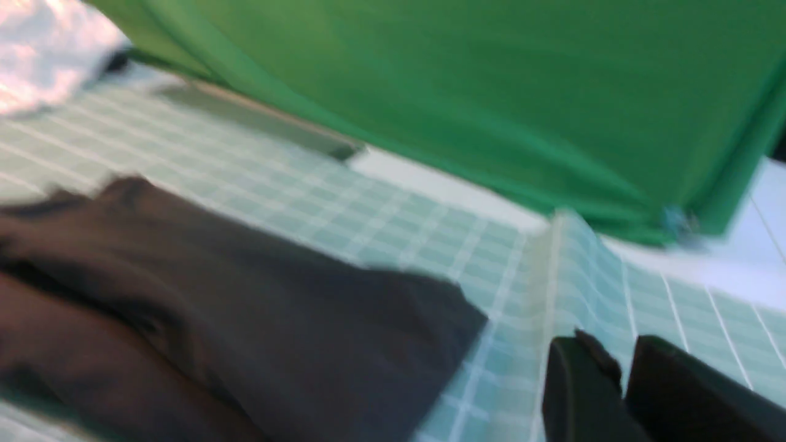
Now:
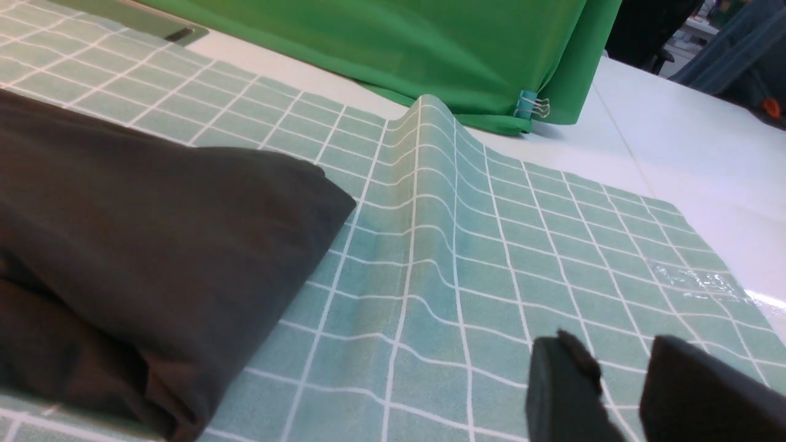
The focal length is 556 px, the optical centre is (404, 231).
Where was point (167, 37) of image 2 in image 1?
[331, 154]
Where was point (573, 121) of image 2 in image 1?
[723, 234]
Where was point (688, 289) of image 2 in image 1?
out of view
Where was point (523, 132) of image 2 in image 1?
[666, 243]
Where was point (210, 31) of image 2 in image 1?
[368, 150]
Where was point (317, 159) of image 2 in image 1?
[457, 274]
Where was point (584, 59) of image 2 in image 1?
[734, 173]
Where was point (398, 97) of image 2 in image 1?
[535, 207]
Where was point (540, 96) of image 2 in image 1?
[686, 210]
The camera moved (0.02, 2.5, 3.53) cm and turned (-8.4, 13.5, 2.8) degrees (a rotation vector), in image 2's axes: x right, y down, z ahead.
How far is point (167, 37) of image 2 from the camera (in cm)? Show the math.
Match in image 1: (331, 154)
Lens distortion: small
Corrected for the turn = (331, 154) rotated by (8.4, -13.5, -2.8) degrees = (179, 68)
Disparity in y = 68 − 37 = 31 px
Pixels from centre = 68 − 231 = -163 px
Depth = (focal length × move down − pixels from centre × move ahead) / disparity = (556 × 2.5 − (-163) × 3.53) / 31 = (1390 − (-575.39)) / 31 = 1965.39 / 31 = 63.4 cm
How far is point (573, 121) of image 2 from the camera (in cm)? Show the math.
Match in image 1: (723, 234)
Lens distortion: small
Corrected for the turn = (723, 234) rotated by (8.4, -13.5, -2.8) degrees = (567, 144)
Disparity in y = 144 − 121 = 23 px
Pixels from centre = 144 − 231 = -87 px
Depth = (focal length × move down − pixels from centre × move ahead) / disparity = (556 × 2.5 − (-87) × 3.53) / 23 = (1390 − (-307.11)) / 23 = 1697.11 / 23 = 73.8 cm
